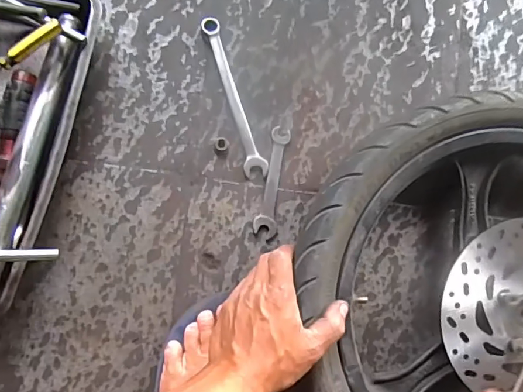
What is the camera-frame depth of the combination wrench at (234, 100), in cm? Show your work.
Edge pixels: (216, 19), (263, 175)
Actual size parallel to the image plane: about 18.4 cm
Apparent size = sqrt((263 - 216)^2 + (175 - 19)^2) = 163 px
Focal length: about 450 px
Depth = focal length * actual size / apparent size = 450 * 18.4 / 163 = 50.8 cm
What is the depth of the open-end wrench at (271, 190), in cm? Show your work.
Edge pixels: (283, 129), (266, 241)
Actual size parallel to the image plane: about 12.8 cm
Apparent size = sqrt((283 - 266)^2 + (241 - 129)^2) = 113 px
Depth = focal length * actual size / apparent size = 450 * 12.8 / 113 = 51.0 cm
